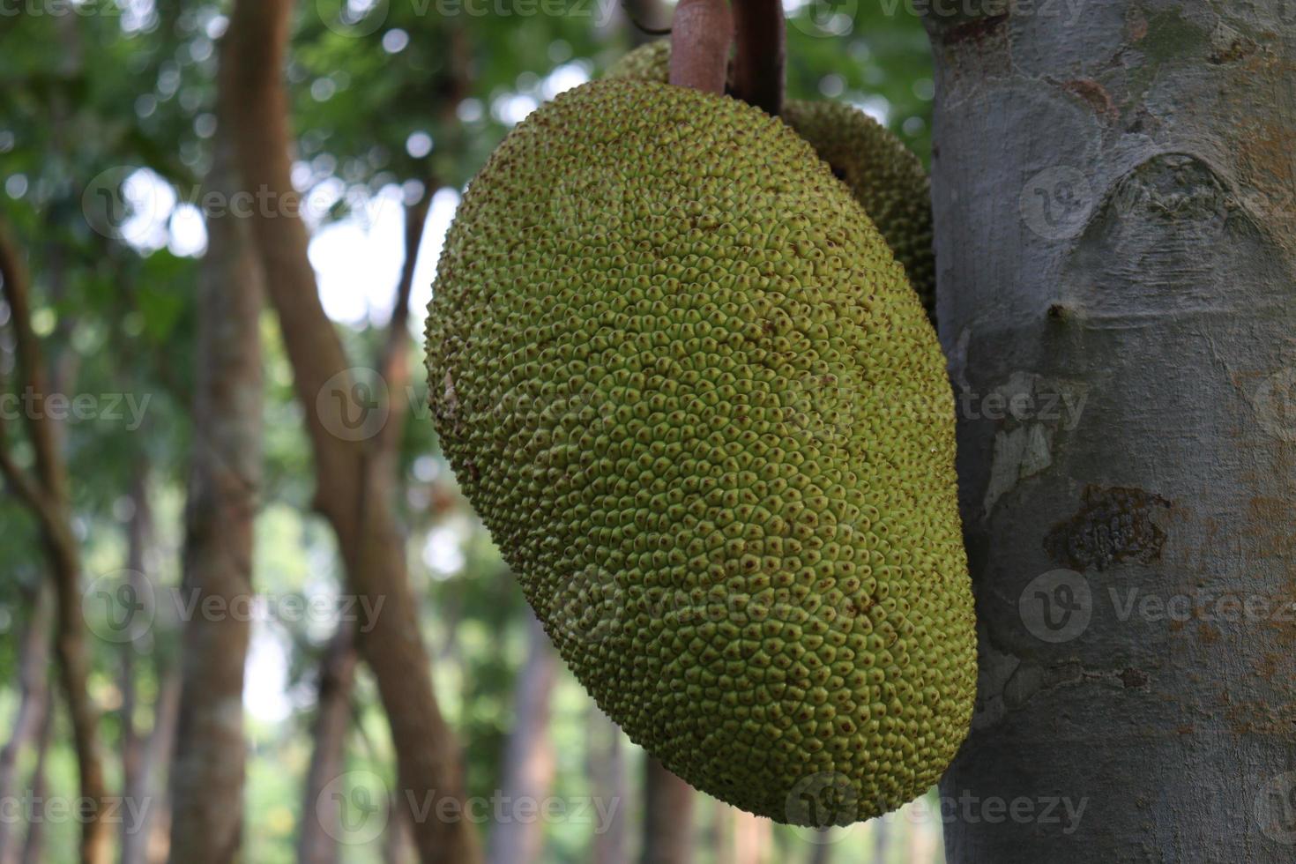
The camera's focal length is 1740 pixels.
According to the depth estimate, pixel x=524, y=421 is 84.9 cm from the camera.
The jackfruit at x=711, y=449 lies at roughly 79.9 cm from the camera.
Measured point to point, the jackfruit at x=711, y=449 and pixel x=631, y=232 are 12.4 cm apart.
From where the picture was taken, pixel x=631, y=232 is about 85.3 cm away.
